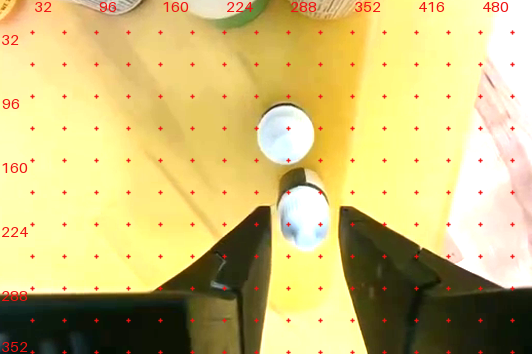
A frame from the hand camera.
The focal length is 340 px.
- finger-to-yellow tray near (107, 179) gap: 94 millimetres.
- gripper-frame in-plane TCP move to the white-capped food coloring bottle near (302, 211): 3 millimetres left / 8 millimetres up.
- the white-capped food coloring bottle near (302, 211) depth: 101 millimetres.
